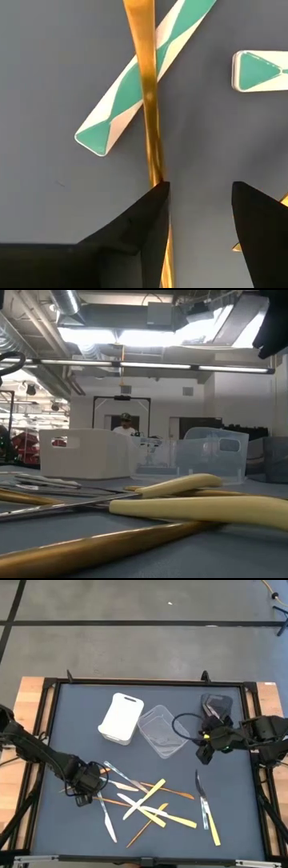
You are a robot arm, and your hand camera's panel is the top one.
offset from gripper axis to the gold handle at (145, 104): Left by 2 cm, up by 4 cm
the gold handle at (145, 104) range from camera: 10 cm
